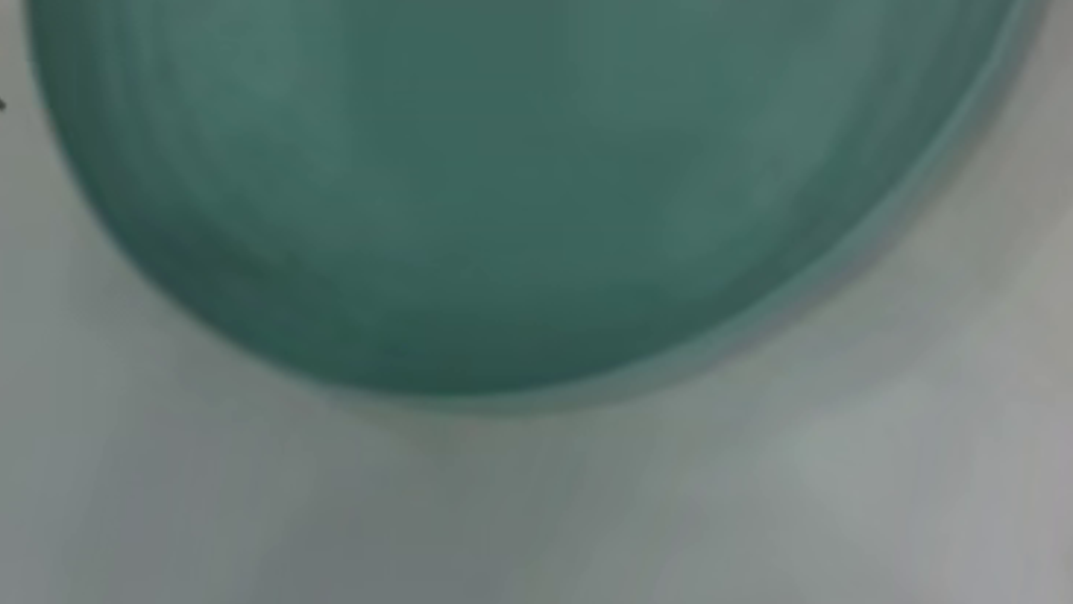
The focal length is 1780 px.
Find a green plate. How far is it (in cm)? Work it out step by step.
Position in the image: (496, 30)
Opposite edges: (33, 41), (1018, 41)
Span in the image = 1018 - 33 = 985 px
Physical span ≈ 18.6 cm
Distance = focal length · physical span / span in the image = 1780 · 18.6 / 985 = 33.6 cm
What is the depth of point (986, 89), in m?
0.308
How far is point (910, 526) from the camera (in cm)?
30.7
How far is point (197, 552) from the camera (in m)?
0.361
